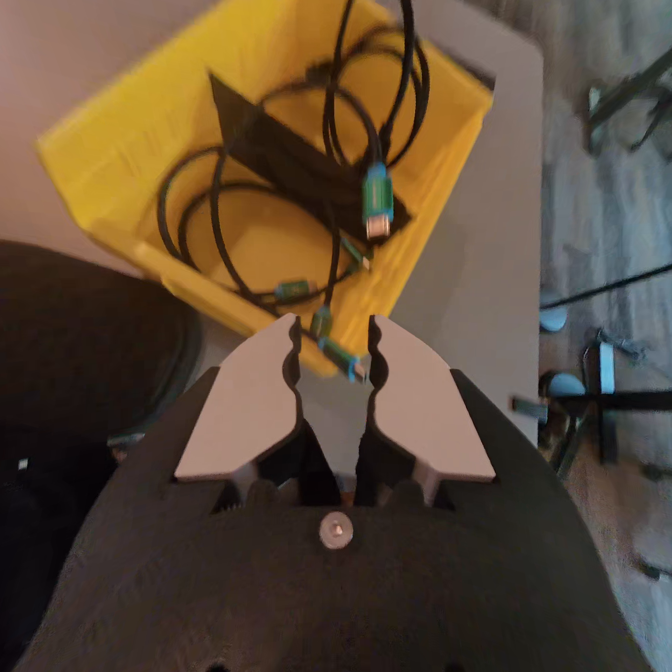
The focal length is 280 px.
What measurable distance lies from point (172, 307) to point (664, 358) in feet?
7.447

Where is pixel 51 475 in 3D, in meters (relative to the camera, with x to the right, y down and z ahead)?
(-0.258, 0.127, 0.255)

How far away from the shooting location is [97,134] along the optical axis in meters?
0.167

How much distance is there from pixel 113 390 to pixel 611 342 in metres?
1.926

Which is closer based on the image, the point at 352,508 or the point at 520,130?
the point at 352,508

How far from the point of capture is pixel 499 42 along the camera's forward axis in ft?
1.561

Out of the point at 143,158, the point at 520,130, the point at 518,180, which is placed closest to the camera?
the point at 143,158

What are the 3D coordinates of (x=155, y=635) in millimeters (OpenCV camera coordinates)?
(-25, 41, 39)

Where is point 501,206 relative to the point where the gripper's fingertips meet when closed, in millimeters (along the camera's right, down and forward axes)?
(224, -167, 238)

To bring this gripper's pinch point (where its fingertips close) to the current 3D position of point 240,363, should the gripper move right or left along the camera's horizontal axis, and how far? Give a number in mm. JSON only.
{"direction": "left", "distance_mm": 32}

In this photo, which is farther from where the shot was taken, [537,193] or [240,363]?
[537,193]

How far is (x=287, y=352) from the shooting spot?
0.330 feet

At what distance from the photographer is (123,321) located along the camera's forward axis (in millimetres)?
215

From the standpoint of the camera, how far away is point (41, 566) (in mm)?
240

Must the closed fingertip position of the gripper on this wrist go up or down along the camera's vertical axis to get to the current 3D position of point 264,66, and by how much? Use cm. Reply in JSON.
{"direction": "up", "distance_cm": 24.6}

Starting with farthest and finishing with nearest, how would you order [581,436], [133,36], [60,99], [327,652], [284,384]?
[581,436]
[133,36]
[60,99]
[284,384]
[327,652]

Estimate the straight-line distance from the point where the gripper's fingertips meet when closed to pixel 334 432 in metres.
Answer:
0.146

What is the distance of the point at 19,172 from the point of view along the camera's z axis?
235 millimetres

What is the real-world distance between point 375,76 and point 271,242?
196 mm

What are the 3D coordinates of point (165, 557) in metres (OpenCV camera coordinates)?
(-0.028, 0.036, 0.046)

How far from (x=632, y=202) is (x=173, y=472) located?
104.81 inches

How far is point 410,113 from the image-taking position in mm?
289

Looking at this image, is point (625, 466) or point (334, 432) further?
point (625, 466)

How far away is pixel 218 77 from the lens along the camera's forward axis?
0.213 m

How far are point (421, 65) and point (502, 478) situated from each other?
307mm

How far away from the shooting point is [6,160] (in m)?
0.235

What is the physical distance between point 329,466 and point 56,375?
21.4cm
